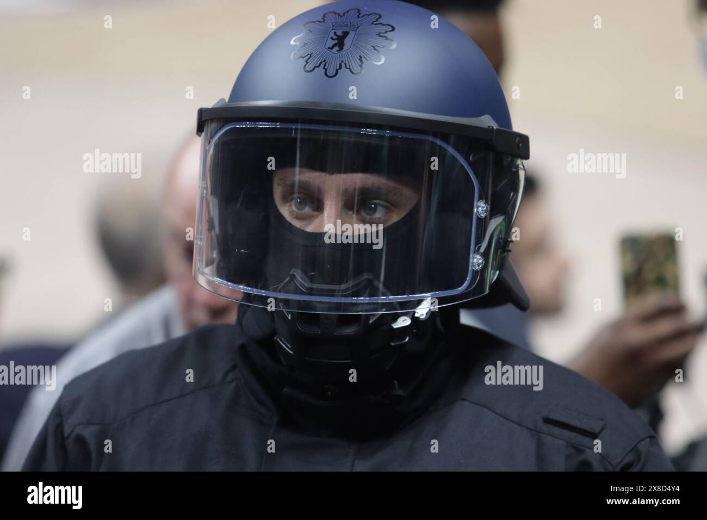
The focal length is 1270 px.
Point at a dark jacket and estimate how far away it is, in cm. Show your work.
Location: (336, 433)
Edge pixels: (54, 409), (652, 433)
Span in the image = sqrt((652 - 54)**2 + (433 - 409)**2) = 598 px
Actual span ~ 59.0 cm
Depth = focal length * actual span / span in the image = 1270 * 59.0 / 598 = 125.3 cm
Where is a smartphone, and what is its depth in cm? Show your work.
Location: (648, 267)
Edge pixels: (644, 302), (653, 233)
Span in the image = sqrt((653 - 644)**2 + (302 - 233)**2) = 70 px
Actual span ~ 9.1 cm
Depth = focal length * actual span / span in the image = 1270 * 9.1 / 70 = 165.1 cm
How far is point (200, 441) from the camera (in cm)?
125.9
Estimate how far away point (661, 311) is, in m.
1.659
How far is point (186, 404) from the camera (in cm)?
128.5
